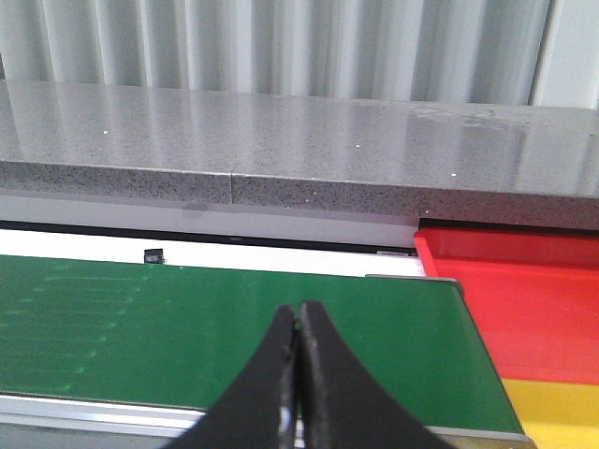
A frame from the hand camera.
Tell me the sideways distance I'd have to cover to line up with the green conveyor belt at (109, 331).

130 millimeters to the left, approximately.

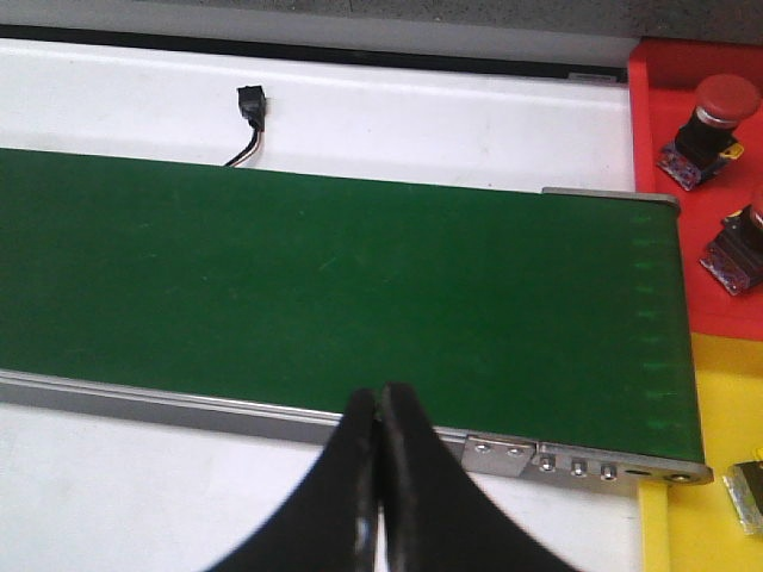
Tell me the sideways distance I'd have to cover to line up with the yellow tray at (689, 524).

164 millimeters to the right, approximately.

